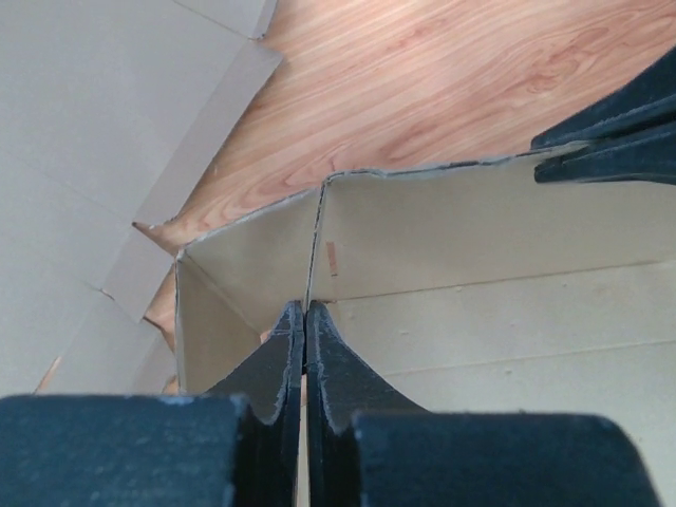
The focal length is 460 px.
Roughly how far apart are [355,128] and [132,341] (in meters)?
0.24

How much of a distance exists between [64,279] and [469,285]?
318 millimetres

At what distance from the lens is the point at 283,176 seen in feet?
1.19

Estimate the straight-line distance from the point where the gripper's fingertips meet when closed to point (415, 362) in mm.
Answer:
218

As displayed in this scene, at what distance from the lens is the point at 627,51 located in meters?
0.38

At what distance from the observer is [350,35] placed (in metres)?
0.38

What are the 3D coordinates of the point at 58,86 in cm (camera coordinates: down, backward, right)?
(-14.2, -36.9, -23.6)

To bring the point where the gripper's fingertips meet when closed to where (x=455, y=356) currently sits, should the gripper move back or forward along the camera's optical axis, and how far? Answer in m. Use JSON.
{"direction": "forward", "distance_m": 0.198}

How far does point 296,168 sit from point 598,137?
10.32 inches

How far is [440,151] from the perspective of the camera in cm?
36.7

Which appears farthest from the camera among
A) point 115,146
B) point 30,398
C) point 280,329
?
point 115,146

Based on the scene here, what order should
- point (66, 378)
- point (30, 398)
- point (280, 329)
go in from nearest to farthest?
point (30, 398), point (280, 329), point (66, 378)

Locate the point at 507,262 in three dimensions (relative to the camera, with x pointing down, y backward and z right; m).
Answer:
(0.006, -0.298, 0.107)

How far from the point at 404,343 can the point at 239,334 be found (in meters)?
0.14

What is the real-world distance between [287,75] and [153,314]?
0.727 ft

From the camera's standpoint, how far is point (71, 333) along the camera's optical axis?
345 mm

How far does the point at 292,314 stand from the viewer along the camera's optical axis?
128mm

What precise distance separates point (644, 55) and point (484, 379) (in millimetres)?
288

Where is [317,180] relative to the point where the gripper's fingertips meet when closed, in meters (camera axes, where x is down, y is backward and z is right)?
(-0.077, -0.215, -0.006)

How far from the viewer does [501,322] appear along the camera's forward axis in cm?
35.0

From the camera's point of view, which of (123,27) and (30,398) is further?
(123,27)

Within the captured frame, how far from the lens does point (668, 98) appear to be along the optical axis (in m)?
0.10

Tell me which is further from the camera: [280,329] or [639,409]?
[639,409]

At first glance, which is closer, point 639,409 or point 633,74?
point 639,409

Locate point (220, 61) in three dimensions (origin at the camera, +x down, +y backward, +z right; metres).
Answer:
(-0.159, -0.372, -0.098)

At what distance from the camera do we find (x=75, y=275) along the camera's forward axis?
35.0 centimetres

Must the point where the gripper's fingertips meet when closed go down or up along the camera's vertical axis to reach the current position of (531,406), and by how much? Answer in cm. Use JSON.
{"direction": "down", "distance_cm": 9.4}
